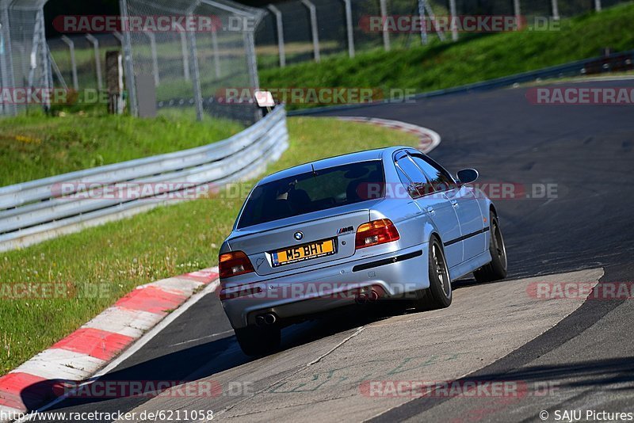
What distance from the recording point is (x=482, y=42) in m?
44.7

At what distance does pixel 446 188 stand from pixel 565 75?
27511 mm

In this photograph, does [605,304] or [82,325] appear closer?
[605,304]

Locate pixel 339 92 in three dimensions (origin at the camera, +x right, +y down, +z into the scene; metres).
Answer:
(1.02, -5.39, 46.03)

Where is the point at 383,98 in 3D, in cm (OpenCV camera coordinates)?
(284, -478, 4312)

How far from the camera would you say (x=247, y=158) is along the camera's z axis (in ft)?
70.6

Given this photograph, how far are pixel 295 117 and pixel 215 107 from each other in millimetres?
11202

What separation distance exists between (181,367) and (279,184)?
1702mm

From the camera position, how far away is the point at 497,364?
238 inches

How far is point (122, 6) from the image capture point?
19594mm

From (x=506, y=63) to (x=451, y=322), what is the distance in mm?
35069

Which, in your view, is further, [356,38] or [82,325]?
[356,38]

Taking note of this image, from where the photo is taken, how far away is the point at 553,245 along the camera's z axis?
37.4ft

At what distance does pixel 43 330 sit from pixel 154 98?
12.2 meters

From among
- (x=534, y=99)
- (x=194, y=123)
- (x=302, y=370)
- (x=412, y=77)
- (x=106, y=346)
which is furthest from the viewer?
(x=412, y=77)

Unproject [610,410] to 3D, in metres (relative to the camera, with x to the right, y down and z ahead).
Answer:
(1.41, 0.95, 4.87)

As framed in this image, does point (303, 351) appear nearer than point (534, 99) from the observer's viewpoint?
Yes

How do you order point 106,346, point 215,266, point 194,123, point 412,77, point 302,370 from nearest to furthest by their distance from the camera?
point 302,370, point 106,346, point 215,266, point 194,123, point 412,77

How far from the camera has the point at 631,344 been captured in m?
6.01

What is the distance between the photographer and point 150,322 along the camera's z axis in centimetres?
1057

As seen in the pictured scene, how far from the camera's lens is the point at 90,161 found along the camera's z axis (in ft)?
62.4

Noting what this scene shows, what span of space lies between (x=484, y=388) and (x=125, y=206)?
12.0 metres

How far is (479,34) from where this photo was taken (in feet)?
151
